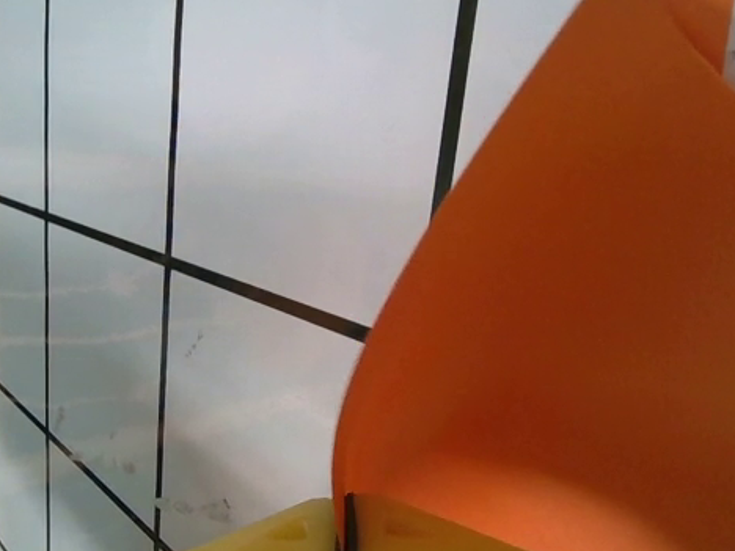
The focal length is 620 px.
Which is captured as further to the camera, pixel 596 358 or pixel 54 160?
pixel 54 160

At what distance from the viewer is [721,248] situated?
0.285ft

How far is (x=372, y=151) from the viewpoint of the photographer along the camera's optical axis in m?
0.133

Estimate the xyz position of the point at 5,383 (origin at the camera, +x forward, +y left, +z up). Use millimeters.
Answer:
(311, 190, -57)

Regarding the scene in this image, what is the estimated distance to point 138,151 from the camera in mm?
199

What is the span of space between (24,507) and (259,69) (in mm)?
275

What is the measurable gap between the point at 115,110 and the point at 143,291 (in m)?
0.063

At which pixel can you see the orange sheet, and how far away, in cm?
(617, 357), 9.6 cm

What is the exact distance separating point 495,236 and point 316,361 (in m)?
0.063

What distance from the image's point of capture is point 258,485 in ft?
0.551

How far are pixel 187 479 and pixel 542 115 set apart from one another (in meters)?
0.156

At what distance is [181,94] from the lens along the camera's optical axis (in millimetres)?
181

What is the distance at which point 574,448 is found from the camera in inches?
4.00

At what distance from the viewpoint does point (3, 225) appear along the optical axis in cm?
29.5

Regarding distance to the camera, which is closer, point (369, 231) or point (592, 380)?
point (592, 380)

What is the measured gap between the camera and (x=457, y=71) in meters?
0.118

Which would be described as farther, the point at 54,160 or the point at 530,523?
the point at 54,160

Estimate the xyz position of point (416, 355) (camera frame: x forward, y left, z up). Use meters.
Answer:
(0.108, -0.009, -0.014)
